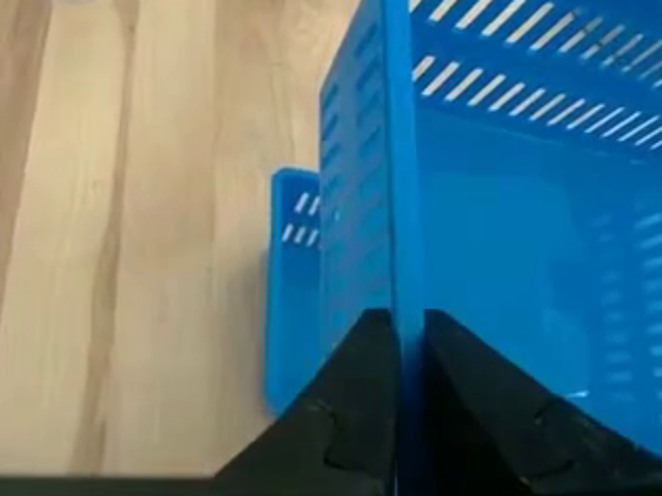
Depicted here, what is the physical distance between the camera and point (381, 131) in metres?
0.120

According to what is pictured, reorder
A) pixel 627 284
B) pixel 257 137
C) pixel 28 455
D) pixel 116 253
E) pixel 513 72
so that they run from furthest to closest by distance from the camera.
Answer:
pixel 257 137 > pixel 116 253 > pixel 28 455 > pixel 627 284 > pixel 513 72

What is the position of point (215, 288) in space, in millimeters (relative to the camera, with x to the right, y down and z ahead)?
(-55, 19, 327)

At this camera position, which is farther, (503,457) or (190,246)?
(190,246)

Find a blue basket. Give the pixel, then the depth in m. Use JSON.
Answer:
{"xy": [616, 238], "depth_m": 0.223}

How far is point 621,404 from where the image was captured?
0.206 meters

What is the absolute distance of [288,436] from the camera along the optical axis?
0.066 metres

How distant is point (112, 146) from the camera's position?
342 millimetres

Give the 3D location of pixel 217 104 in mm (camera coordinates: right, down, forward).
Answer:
(-63, -80, 377)

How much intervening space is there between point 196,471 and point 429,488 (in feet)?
0.702

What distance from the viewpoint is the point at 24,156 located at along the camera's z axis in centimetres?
32.3

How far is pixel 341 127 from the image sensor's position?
0.151 metres

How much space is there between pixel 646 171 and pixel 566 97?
5.4cm

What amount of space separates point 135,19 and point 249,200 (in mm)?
129

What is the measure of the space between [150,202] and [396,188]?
248 mm

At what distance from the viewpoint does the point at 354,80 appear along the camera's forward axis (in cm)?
14.4

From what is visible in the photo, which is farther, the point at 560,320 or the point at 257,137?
the point at 257,137

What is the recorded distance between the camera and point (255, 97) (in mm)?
390
